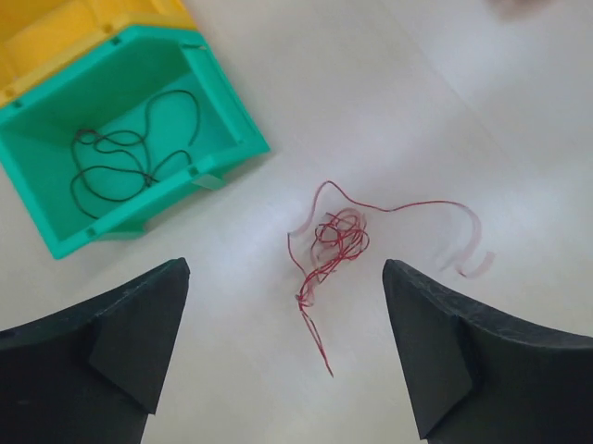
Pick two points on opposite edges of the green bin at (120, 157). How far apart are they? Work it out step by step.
True span: about 18.1 cm
Edge pixels: (22, 199), (224, 77)
Span in the image = sqrt((224 - 22)^2 + (199 - 77)^2) = 236 px
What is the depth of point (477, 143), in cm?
32.7
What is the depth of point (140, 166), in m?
0.34
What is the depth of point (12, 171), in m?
0.27
